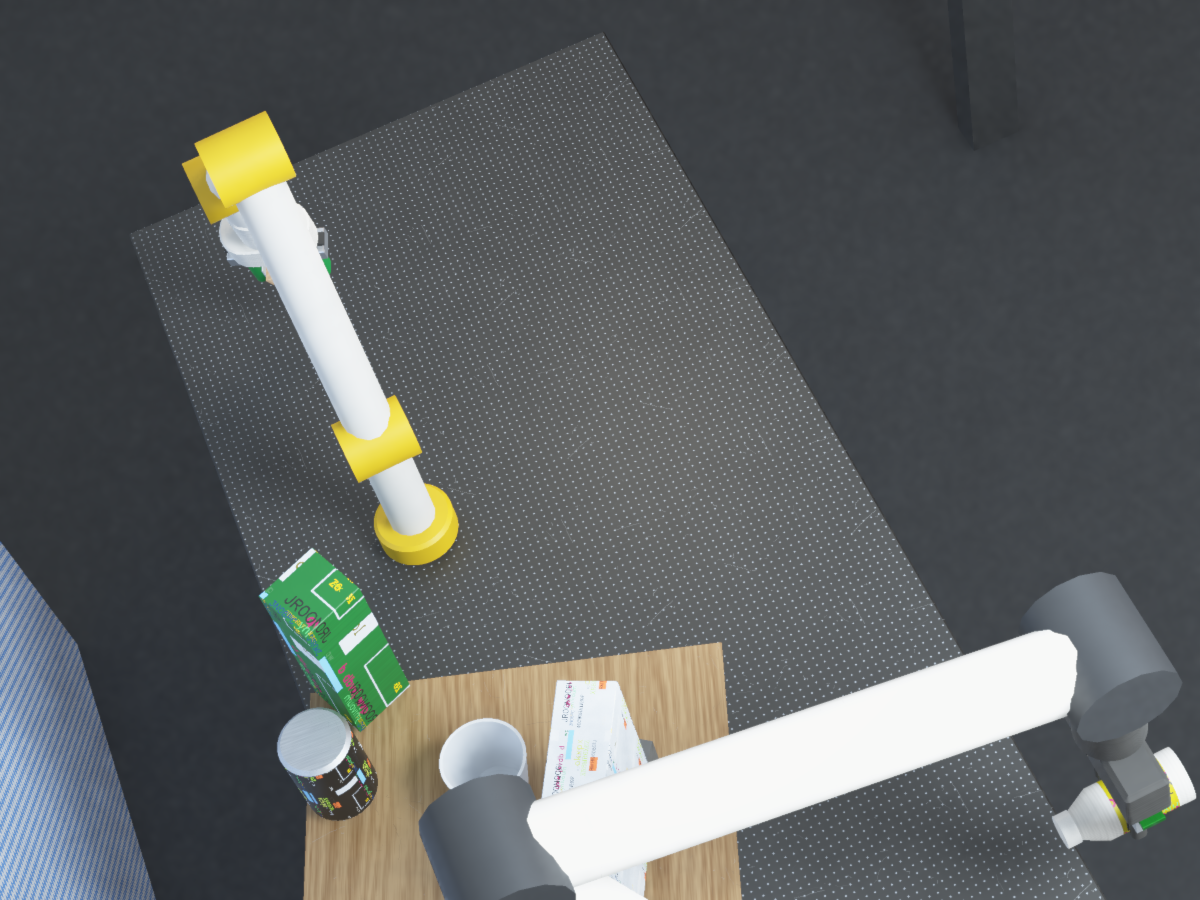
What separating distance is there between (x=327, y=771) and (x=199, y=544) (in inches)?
50.55

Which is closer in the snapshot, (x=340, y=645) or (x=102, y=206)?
(x=340, y=645)

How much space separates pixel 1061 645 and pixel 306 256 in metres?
0.836

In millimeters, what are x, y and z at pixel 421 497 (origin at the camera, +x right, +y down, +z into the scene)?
(-185, 49, 2471)

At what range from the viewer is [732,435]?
8.346ft

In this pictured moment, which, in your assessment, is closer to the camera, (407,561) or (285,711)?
(407,561)

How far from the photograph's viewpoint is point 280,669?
336.9 centimetres

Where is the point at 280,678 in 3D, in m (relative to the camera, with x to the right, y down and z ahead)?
(-0.451, 0.322, 3.361)

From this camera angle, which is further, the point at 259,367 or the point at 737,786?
the point at 259,367

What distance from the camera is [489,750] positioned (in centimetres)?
235.3

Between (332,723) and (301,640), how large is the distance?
0.291 ft

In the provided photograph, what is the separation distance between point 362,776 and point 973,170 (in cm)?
170.2

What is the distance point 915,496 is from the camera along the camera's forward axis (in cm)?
333.7

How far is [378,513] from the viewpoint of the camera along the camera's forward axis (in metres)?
2.528

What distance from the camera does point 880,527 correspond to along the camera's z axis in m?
2.448

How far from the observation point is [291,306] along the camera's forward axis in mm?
2256

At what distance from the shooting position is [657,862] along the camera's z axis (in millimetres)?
2287
